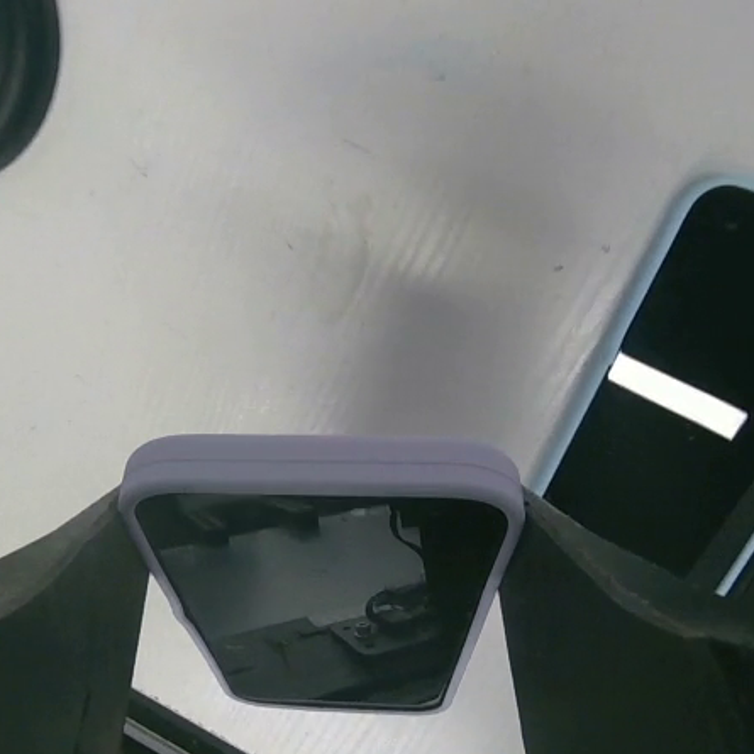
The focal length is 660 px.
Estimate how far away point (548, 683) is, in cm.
10.6
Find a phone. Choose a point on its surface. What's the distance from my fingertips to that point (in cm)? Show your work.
Where the fingertips would meet: at (326, 494), depth ≈ 14.9 cm
Phone: at (327, 568), depth ≈ 13.3 cm
Forward = object depth − fingertip depth = 13.3 − 14.9 = -1.6 cm
Right of the fingertips ≈ 0.0 cm
Down from the fingertips ≈ 1.3 cm
Total distance = √(forward² + right² + down²) = √((-1.6)² + 0.0² + 1.3²) = 2.1 cm
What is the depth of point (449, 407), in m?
0.251
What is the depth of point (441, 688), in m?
0.173
